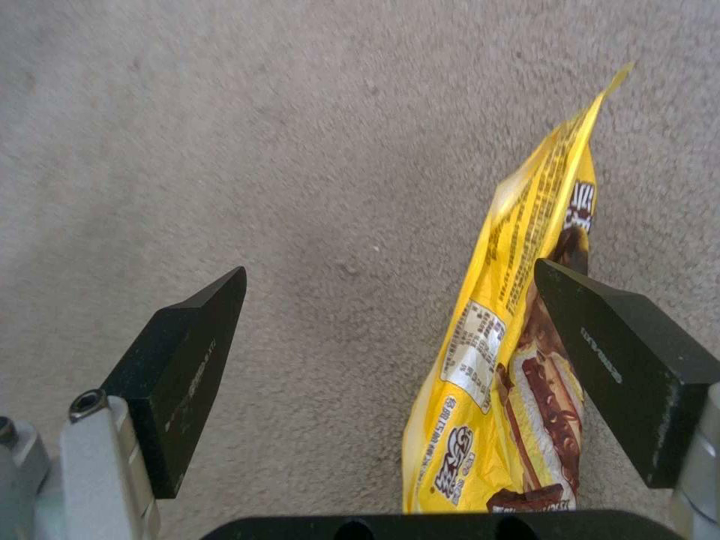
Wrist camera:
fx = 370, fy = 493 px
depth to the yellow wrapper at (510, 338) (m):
0.138
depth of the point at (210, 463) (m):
0.184
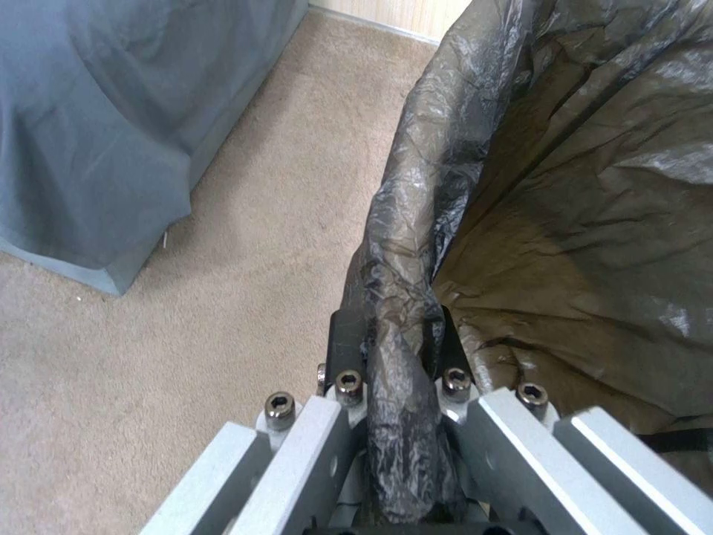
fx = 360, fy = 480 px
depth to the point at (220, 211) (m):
0.641
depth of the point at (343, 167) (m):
0.714
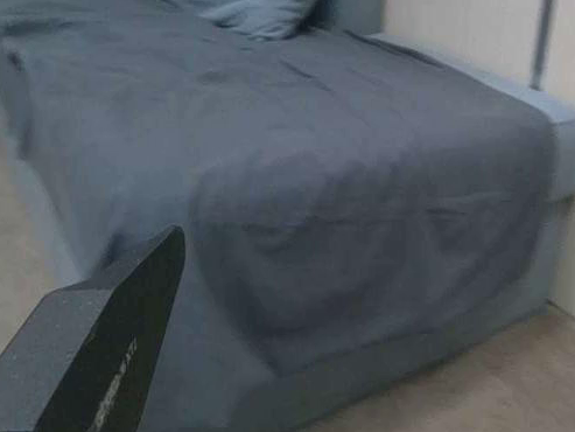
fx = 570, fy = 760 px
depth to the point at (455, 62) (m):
1.075
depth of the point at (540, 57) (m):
0.925
